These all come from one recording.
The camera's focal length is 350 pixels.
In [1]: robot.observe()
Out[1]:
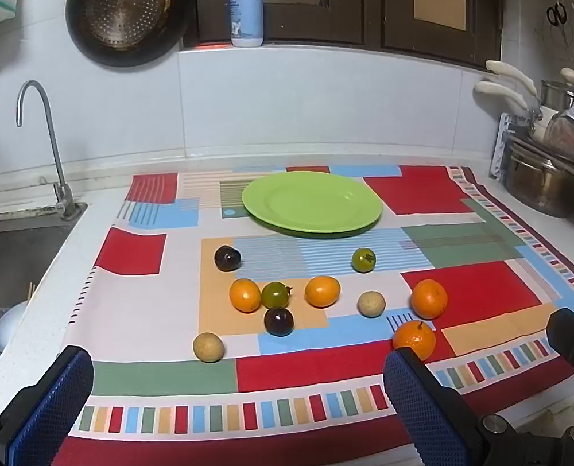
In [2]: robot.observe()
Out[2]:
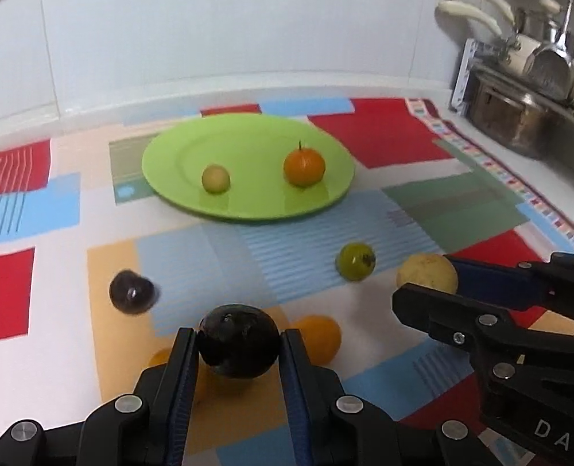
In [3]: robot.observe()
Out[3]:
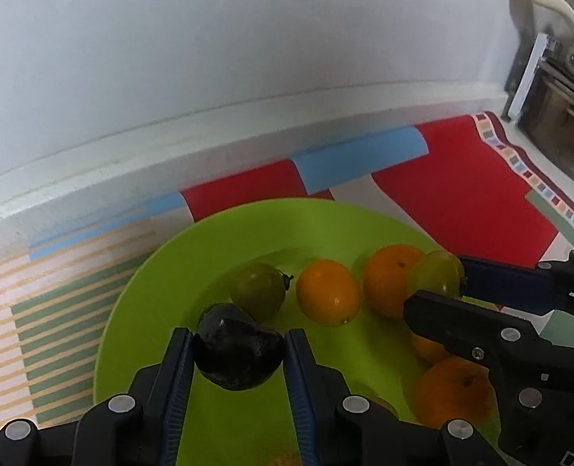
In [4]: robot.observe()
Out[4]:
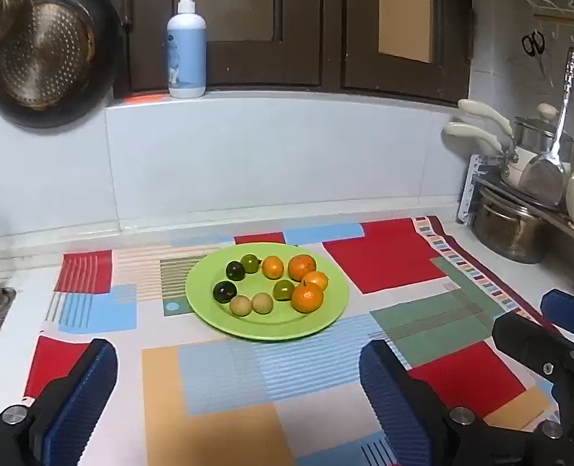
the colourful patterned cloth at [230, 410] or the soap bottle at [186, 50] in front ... colourful patterned cloth
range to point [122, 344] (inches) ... 14.4
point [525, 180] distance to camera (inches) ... 22.4
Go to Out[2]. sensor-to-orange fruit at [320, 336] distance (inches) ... 7.5
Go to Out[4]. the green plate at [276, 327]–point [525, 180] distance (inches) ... 21.7
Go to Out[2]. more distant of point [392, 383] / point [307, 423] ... point [392, 383]
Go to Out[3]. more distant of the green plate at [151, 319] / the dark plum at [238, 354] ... green plate
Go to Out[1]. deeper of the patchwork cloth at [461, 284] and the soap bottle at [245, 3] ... soap bottle
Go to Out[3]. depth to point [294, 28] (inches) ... 8.1
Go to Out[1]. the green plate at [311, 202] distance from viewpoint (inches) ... 22.2
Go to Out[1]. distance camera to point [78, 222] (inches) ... 19.7
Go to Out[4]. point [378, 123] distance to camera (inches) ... 23.8
